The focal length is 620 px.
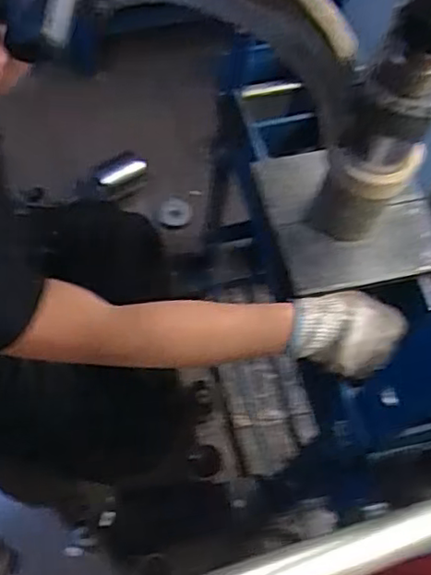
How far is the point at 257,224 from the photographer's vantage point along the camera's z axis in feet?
4.270

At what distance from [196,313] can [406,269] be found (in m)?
0.266

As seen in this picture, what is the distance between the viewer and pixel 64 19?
1.542 ft

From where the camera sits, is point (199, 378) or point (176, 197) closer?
point (199, 378)

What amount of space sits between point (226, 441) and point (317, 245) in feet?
1.780

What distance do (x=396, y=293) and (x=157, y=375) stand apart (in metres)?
0.533

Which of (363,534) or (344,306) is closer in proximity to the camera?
(363,534)

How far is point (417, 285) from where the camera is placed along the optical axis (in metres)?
0.769

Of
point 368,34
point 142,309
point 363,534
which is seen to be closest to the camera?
point 363,534

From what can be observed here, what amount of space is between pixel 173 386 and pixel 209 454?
0.496 feet

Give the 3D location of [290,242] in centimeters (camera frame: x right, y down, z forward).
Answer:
(9.2, -5.4, 80.2)

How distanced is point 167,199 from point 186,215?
5.6cm

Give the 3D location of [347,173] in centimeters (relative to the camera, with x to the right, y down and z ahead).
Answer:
(13.8, -11.8, 69.4)

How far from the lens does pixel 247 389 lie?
1.269 metres

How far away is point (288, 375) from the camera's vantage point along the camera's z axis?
1288mm

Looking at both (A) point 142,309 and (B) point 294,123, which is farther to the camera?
(B) point 294,123

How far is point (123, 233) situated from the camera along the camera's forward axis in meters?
1.211

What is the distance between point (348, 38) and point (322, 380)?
2.557 ft

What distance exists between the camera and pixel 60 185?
4.510 feet

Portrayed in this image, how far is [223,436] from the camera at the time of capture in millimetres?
1195

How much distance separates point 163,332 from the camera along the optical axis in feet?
2.181

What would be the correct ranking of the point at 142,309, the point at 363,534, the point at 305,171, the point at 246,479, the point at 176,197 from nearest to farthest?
the point at 363,534 → the point at 142,309 → the point at 305,171 → the point at 246,479 → the point at 176,197

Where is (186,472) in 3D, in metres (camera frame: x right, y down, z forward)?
(-0.054, 0.355, 1.165)
